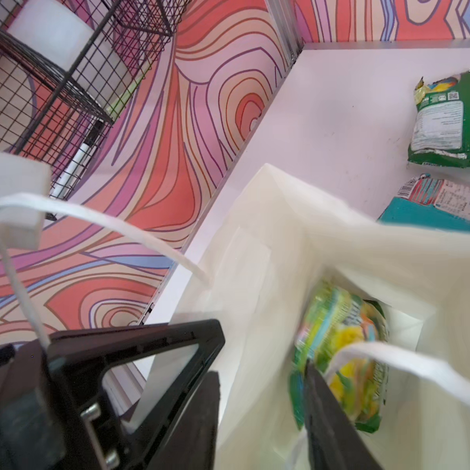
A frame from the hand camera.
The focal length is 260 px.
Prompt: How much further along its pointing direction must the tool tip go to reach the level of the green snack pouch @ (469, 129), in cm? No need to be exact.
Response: 30 cm

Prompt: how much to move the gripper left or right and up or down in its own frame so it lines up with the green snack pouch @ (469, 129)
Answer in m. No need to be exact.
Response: Right: 0.27 m / up: 0.05 m

